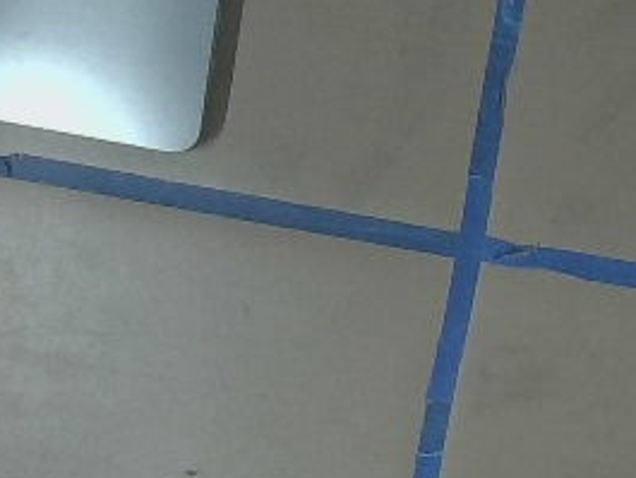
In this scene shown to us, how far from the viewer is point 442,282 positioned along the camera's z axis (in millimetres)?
427

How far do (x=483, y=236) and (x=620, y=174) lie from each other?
0.056 m

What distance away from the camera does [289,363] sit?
439mm

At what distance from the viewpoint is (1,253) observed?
0.450m

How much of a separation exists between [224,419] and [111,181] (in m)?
0.102

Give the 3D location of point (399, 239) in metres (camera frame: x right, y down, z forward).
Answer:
(0.031, 0.000, 0.428)

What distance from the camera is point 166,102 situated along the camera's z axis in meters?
0.428

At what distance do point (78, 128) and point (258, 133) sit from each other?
0.067 m

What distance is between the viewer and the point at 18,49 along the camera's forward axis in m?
0.434

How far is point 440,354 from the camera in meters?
0.431

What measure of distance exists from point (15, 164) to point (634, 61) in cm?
23.7

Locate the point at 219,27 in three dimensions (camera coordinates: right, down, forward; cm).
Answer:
(-3.6, -7.7, 42.7)

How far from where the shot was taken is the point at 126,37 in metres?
0.428

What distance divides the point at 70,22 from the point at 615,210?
21.3 centimetres

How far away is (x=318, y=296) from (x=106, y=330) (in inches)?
3.33

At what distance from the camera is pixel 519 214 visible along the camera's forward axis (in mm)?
421

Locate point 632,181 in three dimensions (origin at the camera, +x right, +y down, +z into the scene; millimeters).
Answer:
(118, -22, 414)

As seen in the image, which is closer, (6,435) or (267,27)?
(267,27)

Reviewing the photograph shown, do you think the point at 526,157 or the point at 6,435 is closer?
the point at 526,157

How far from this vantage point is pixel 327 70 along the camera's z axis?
0.425 metres

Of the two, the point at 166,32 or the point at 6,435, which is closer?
the point at 166,32
